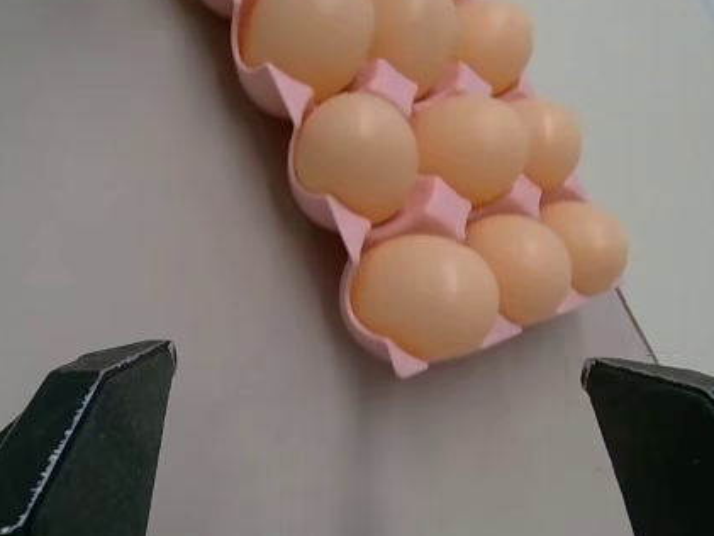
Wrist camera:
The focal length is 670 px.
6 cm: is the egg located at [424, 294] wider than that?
no

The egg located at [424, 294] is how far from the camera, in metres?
Looks like 0.194 m.

